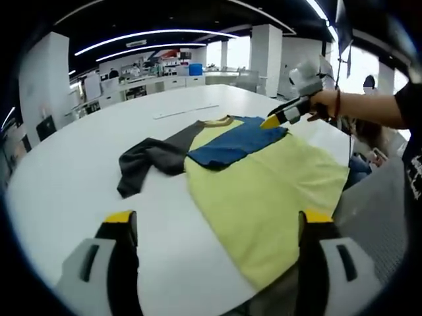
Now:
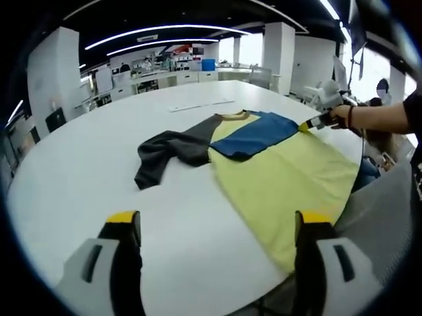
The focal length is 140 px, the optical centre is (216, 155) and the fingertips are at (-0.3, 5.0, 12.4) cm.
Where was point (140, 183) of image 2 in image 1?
[122, 192]
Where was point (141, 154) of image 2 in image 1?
[121, 163]
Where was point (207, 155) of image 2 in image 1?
[183, 164]
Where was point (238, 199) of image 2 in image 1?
[211, 212]
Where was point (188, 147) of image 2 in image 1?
[165, 156]
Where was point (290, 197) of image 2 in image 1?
[271, 208]
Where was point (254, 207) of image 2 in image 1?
[229, 218]
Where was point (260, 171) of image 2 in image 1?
[238, 180]
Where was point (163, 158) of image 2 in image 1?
[143, 167]
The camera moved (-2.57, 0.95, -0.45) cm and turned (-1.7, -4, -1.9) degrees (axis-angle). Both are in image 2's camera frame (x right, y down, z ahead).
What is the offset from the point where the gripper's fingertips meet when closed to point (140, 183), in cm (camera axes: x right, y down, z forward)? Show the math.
Same point in image 1: (122, 192)
Lens distortion: too large to triangulate
Estimated depth ~ 22.1 cm
Right of the camera ~ -13.8 cm
Down from the camera ~ 5.1 cm
Offset = (right, down, depth) - fingertips = (-13.8, 5.1, 22.1) - (-0.3, 5.0, 12.4) = (-13.5, 0.1, 9.7) cm
Between the fingers? no
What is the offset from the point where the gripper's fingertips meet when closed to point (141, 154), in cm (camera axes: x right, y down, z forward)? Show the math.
Same point in image 1: (121, 163)
Lens distortion: too large to triangulate
Estimated depth ~ 25.4 cm
Right of the camera ~ -15.2 cm
Down from the camera ~ -0.2 cm
Offset = (right, down, depth) - fingertips = (-15.2, -0.2, 25.4) - (-0.3, 5.0, 12.4) = (-14.9, -5.2, 13.0) cm
Between the fingers? no
